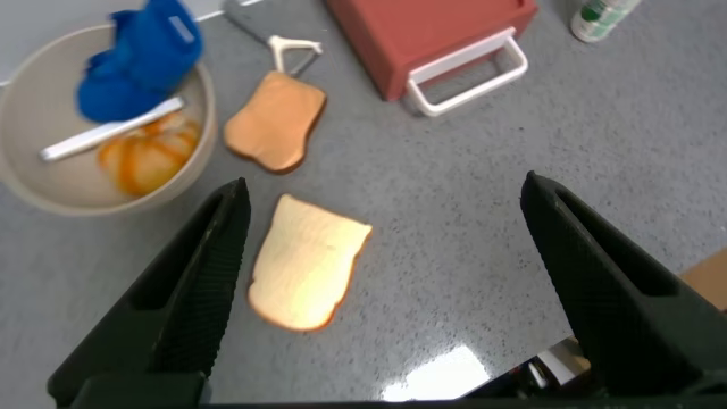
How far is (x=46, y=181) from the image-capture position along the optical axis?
1.163 feet

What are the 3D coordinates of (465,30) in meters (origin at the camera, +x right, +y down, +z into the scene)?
(0.124, -0.198, 0.418)

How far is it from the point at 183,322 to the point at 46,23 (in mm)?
505

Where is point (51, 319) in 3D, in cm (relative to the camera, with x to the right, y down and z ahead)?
(-32.1, 12.3, 38.2)

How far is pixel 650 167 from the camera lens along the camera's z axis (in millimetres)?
468

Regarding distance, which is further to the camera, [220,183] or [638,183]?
[638,183]

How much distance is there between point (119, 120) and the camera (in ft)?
1.281

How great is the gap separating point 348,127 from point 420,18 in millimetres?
151

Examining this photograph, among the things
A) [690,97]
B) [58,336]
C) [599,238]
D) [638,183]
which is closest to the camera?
[599,238]

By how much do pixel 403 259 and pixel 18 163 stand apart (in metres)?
0.391

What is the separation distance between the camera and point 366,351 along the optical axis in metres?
0.392

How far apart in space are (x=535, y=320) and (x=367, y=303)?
191 millimetres

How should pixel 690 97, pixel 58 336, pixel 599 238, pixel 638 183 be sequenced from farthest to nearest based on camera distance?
pixel 690 97
pixel 638 183
pixel 58 336
pixel 599 238

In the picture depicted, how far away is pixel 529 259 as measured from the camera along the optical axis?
42.8 centimetres

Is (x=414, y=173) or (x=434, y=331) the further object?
(x=414, y=173)

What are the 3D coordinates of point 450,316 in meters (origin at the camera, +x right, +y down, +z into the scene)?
(0.104, 0.126, 0.407)

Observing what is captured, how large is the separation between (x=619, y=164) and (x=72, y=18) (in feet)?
2.244

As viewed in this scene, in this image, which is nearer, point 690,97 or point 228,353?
point 228,353

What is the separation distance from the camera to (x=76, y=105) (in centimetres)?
39.0

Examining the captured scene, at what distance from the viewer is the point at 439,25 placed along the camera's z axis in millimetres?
421

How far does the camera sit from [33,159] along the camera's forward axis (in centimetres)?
35.6

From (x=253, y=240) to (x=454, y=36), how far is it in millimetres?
323

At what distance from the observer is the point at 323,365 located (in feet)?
1.267
